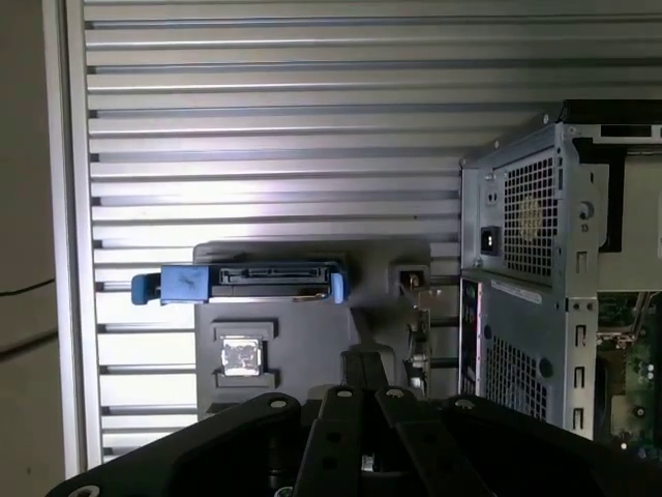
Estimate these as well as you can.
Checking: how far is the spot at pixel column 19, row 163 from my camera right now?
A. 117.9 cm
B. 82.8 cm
A
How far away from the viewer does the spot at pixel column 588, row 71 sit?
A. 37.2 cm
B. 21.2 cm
A
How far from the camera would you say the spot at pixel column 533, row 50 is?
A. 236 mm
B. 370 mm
B
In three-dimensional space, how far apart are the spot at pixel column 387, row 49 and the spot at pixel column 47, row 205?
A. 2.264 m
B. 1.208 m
B
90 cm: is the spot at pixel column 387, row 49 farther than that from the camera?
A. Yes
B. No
B
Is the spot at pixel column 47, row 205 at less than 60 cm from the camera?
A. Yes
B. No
B
